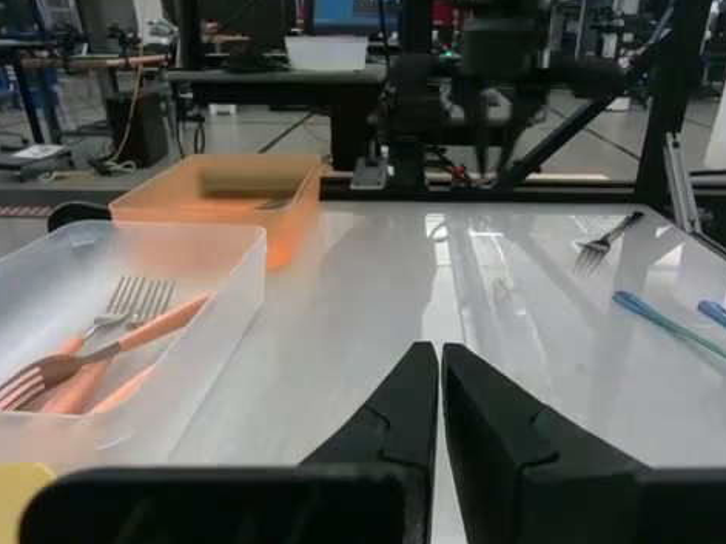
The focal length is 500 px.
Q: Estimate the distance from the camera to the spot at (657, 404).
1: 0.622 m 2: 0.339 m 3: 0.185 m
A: 2
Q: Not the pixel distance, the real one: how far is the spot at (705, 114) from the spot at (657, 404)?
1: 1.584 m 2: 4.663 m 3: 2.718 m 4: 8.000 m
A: 2
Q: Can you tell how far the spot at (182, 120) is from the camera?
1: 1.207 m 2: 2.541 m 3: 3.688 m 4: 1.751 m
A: 1
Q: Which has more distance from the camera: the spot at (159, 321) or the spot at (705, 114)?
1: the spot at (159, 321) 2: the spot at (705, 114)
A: 2
